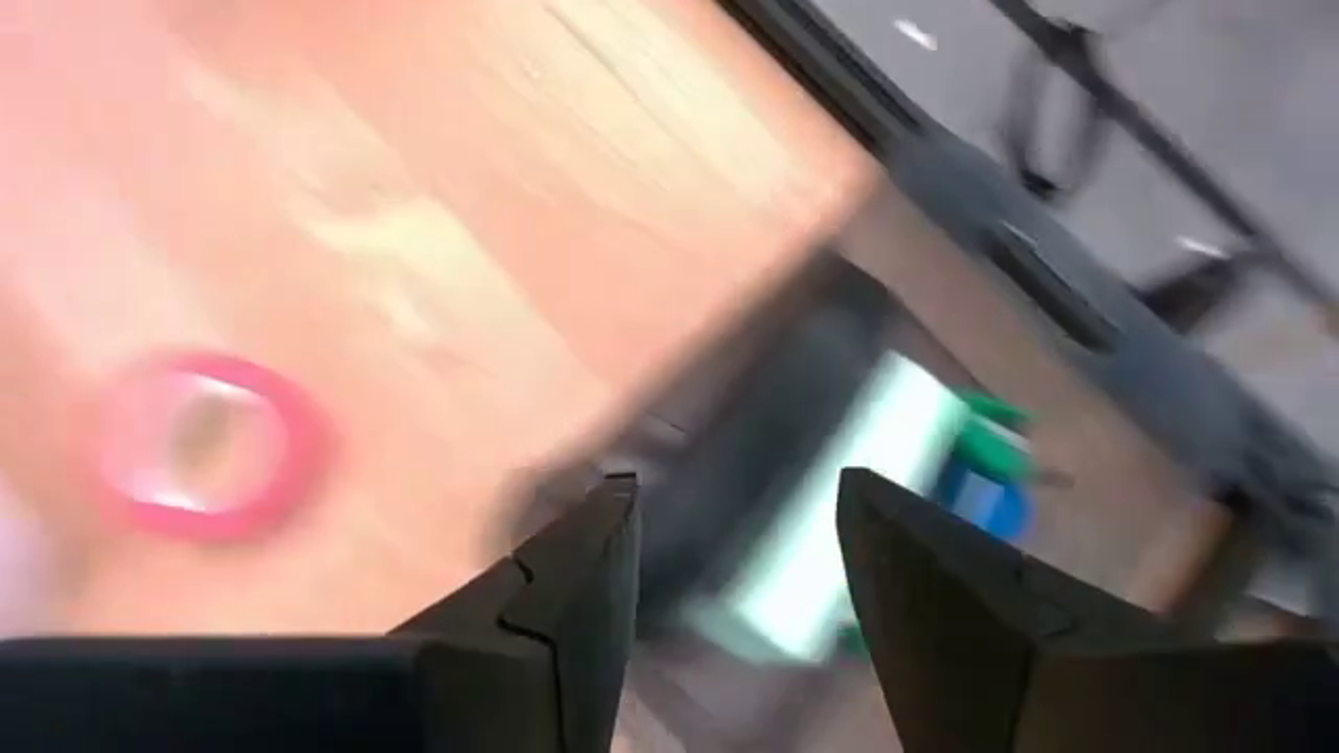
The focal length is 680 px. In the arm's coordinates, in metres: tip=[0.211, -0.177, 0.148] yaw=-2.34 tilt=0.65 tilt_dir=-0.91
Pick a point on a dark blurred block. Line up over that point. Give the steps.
Dark blurred block: at (764, 521)
Where the gripper would land: (675, 530)
Offset right in the image ≈ 0.028 m
Offset up in the image ≈ 0.003 m
Image right, in the arm's axes = (cos(yaw), sin(yaw)) = (cos(-2.34), sin(-2.34)) = (-0.696, -0.718)
Image up, in the arm's axes = (-sin(yaw), cos(yaw)) = (0.718, -0.696)
Move = offset right * image right + offset up * image up = 0.028 * (-0.696, -0.718) + 0.003 * (0.718, -0.696) = (-0.017, -0.022) m
Target = tip + move = (0.211, -0.177) + (-0.017, -0.022) = (0.194, -0.199) m
Distance to move = sqrt((-0.017)^2 + (-0.022)^2) = 0.028 m
Lined up to begin with (within 0.02 m)? 0.028 >= 0.02, so no
